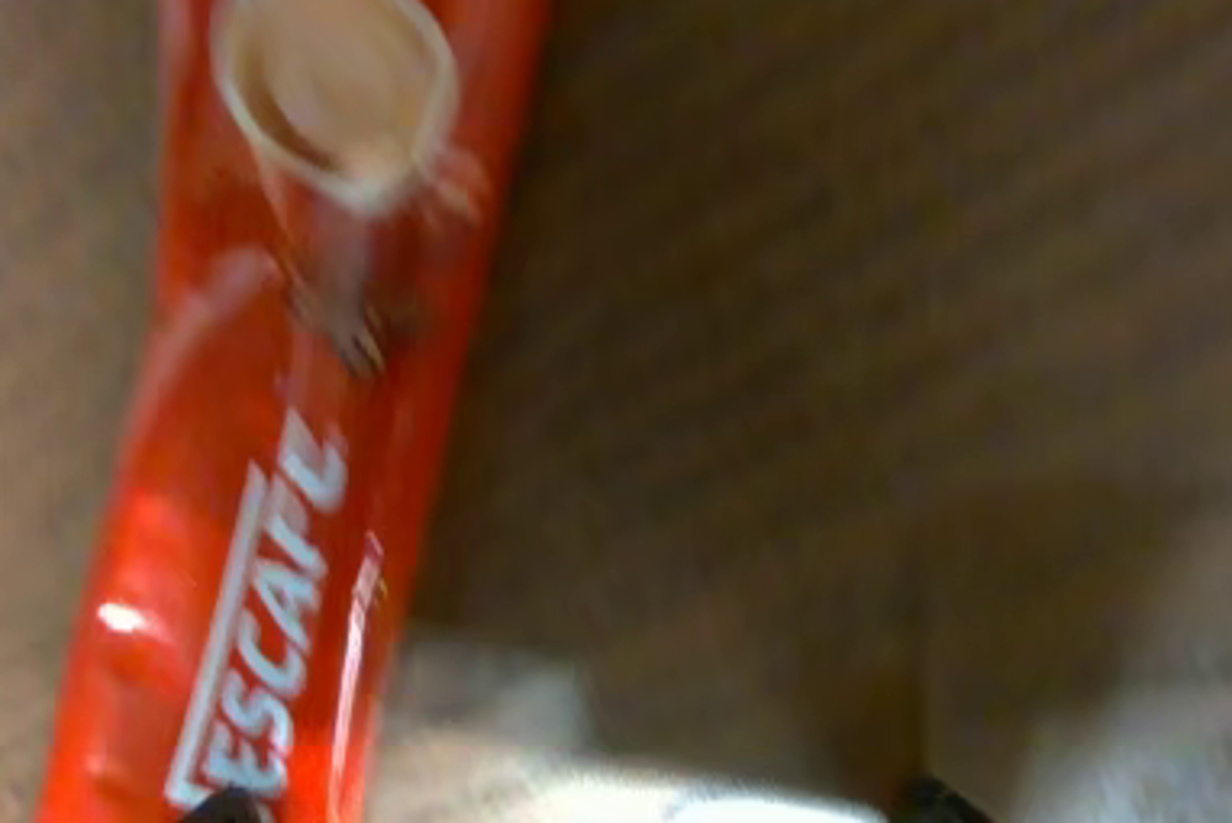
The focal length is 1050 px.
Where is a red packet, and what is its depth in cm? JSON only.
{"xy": [353, 27], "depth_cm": 7.5}
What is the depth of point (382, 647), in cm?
9.6
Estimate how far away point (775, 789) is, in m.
0.097
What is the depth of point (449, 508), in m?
0.095
